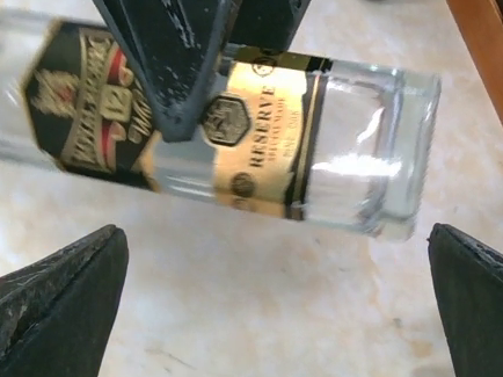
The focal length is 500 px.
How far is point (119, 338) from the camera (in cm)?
30.3
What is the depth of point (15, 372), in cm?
8.5
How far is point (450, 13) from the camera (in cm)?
53.8
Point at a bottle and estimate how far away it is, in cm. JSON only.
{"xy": [307, 147], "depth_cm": 17.9}
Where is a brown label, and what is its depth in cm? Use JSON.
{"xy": [88, 110], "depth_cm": 19.7}
